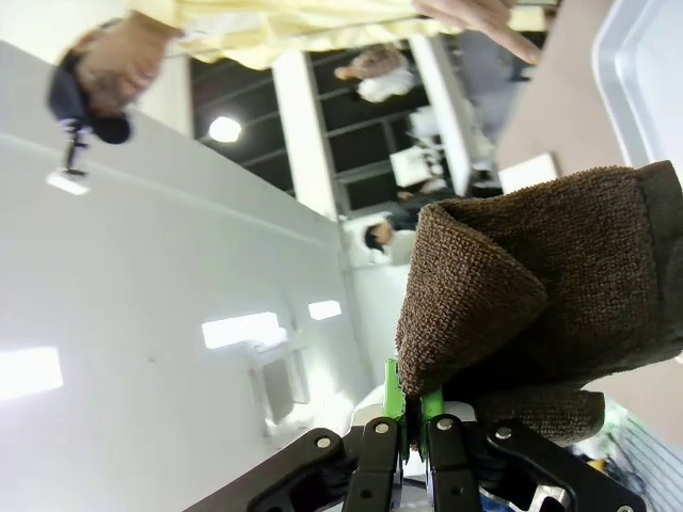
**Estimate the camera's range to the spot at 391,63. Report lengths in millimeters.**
4279 millimeters

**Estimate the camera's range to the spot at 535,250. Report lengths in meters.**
0.12 meters

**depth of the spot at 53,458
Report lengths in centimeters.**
114 centimeters

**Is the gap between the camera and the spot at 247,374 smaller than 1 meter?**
Nope

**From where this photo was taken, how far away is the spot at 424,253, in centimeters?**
12 centimeters

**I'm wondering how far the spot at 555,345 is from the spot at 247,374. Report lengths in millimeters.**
2890 millimeters

